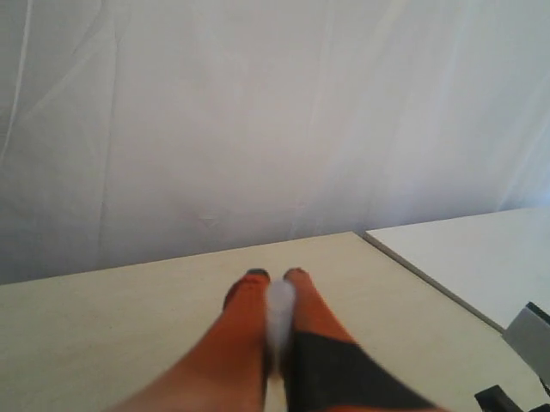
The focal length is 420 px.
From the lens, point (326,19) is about 76 centimeters away.
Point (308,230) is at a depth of 99 centimeters.
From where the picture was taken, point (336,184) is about 97 centimeters away.
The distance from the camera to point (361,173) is 99 centimeters.
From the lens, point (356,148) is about 95 centimeters away.
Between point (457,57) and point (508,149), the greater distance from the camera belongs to point (508,149).
